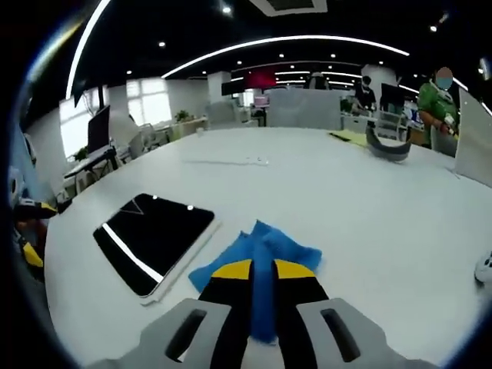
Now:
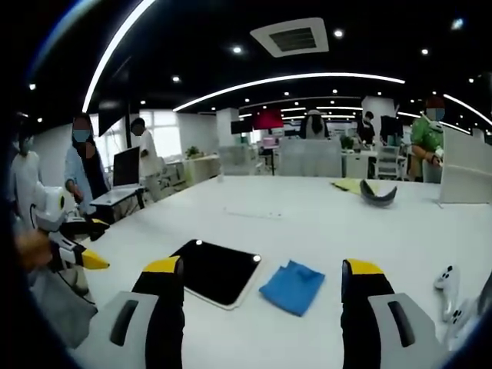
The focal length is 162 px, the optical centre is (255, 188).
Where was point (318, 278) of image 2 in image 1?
[314, 260]
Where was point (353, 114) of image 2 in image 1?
[351, 82]
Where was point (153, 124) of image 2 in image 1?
[141, 93]
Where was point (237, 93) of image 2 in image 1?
[228, 55]
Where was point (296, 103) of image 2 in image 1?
[292, 66]
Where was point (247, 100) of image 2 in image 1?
[239, 62]
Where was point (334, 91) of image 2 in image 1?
[333, 55]
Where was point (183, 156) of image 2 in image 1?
[173, 121]
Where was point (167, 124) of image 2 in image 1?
[155, 91]
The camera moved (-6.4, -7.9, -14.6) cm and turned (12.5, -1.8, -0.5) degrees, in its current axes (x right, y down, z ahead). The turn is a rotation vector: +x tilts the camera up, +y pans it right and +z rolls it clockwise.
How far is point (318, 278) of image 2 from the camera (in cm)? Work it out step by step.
In image 1: (314, 260)
Lens distortion: too large to triangulate
Estimated depth ~ 25.8 cm
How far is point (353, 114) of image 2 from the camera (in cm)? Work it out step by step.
In image 1: (351, 82)
Lens distortion: too large to triangulate
Estimated depth ~ 507.7 cm
